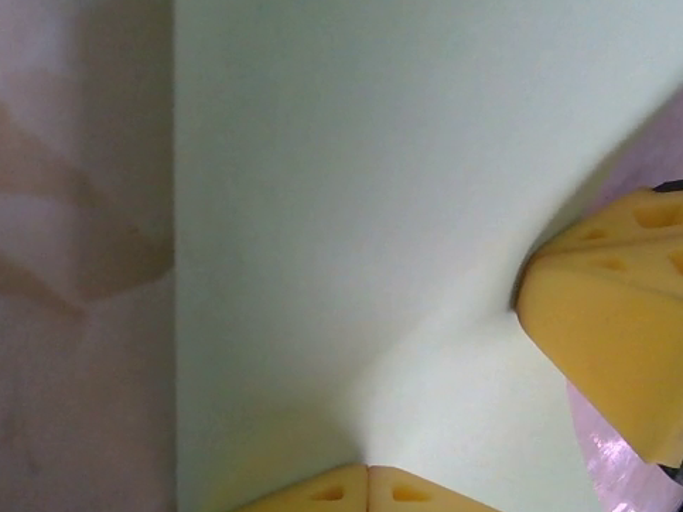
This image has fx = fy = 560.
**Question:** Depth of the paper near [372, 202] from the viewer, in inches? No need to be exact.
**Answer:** approx. 3in

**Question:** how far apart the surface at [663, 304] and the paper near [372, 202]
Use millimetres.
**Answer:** approx. 50mm

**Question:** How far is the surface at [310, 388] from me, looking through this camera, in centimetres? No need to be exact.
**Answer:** approx. 8cm

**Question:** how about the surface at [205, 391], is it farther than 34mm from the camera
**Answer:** yes

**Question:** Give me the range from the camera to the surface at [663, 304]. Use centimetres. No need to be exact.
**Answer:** approx. 9cm

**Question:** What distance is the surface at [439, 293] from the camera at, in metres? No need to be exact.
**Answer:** approx. 0.09m

